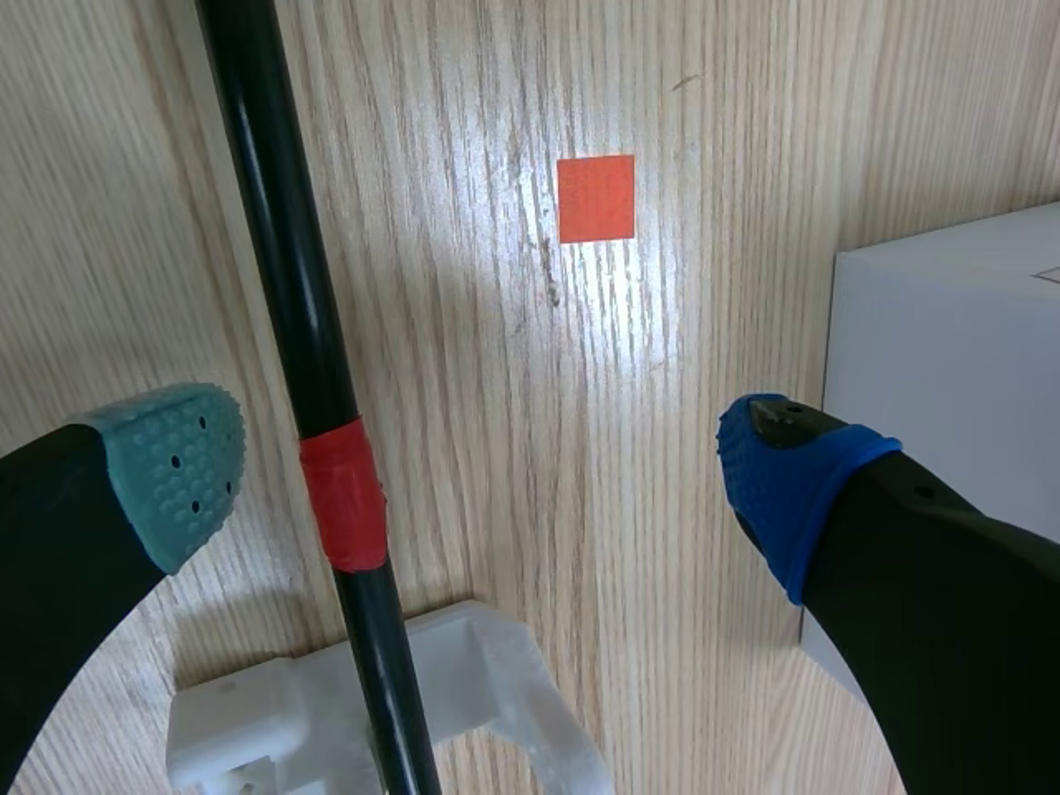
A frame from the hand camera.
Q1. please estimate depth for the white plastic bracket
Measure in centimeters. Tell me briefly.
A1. Roughly 13.8 cm from the viewpoint.

